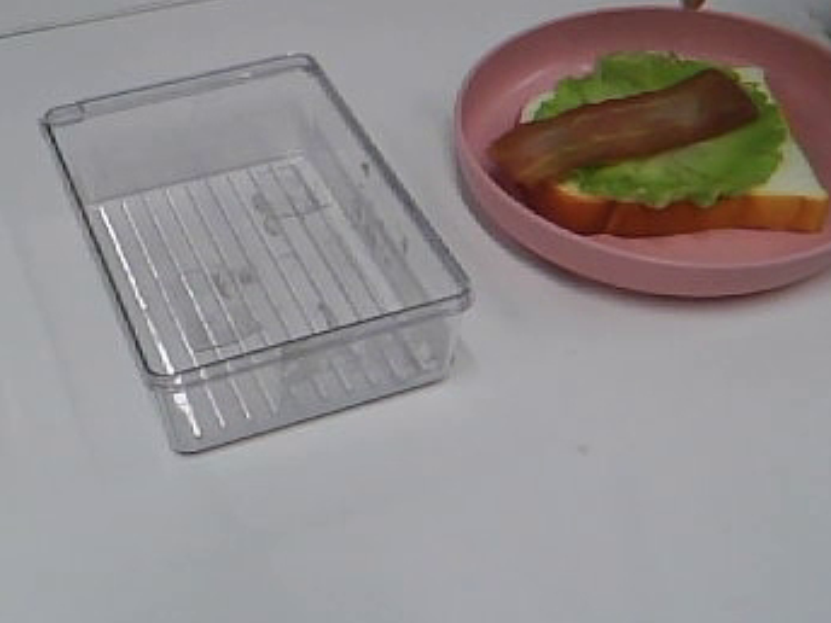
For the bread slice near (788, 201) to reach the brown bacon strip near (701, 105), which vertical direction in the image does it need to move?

up

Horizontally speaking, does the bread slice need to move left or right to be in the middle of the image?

left

